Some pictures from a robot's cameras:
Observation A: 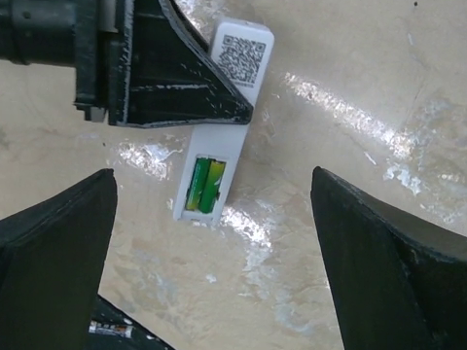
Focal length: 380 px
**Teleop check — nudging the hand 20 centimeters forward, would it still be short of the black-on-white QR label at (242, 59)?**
No.

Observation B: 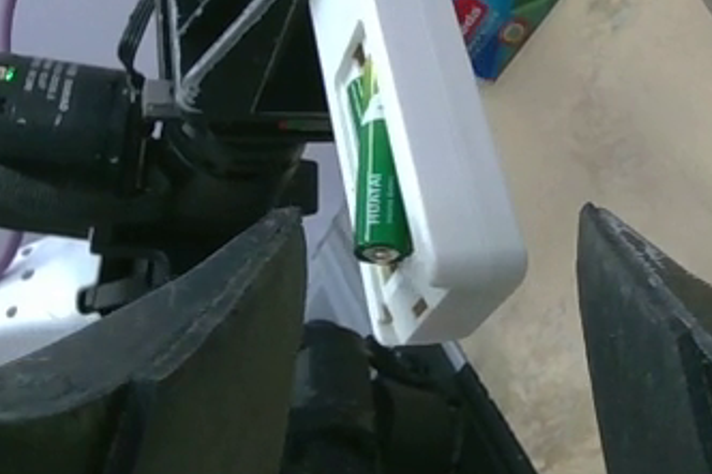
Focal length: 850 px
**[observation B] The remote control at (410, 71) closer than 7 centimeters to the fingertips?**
Yes.

